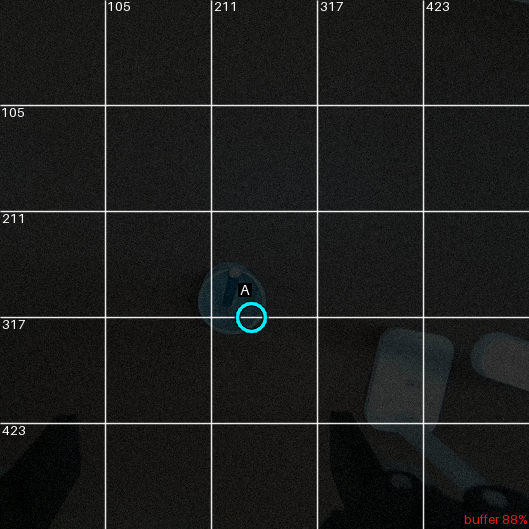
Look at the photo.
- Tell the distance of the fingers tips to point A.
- 16.5 inches.
